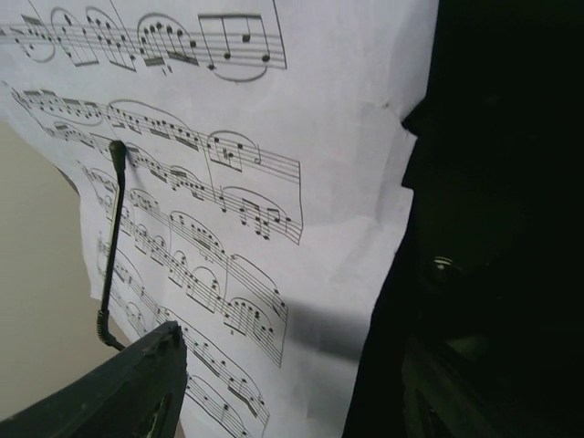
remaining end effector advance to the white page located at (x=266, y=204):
0.020 metres
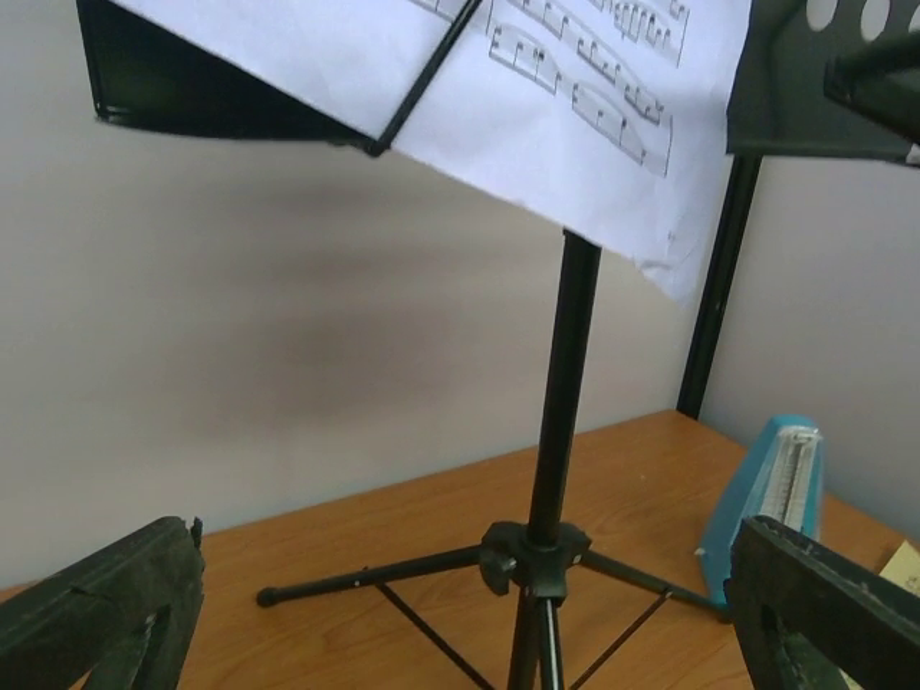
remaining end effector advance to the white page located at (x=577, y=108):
0.104 metres
